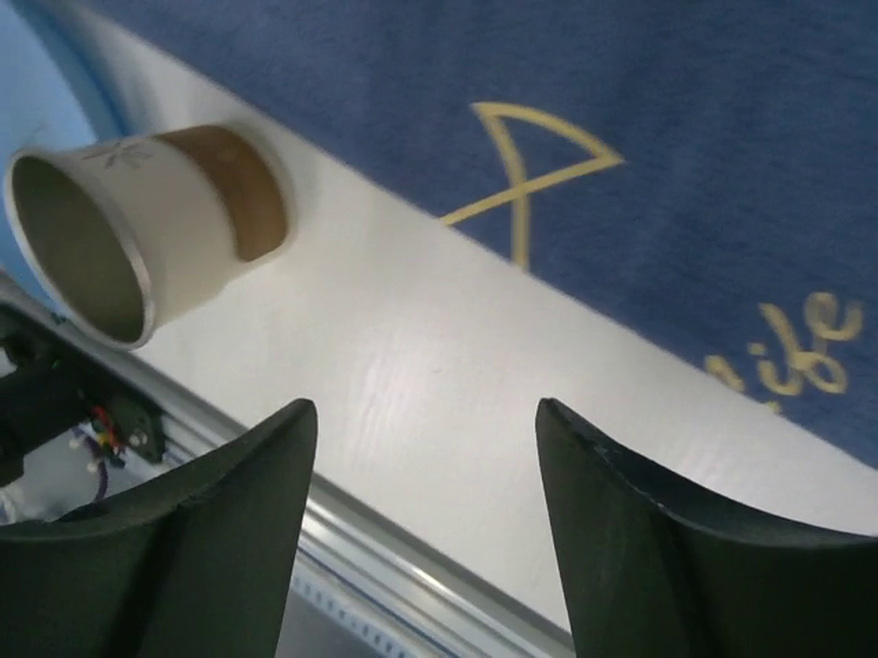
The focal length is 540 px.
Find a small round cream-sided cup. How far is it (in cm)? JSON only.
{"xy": [135, 226], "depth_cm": 17.6}
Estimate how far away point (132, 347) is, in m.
0.21
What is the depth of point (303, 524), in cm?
37.8
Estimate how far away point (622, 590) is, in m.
0.08
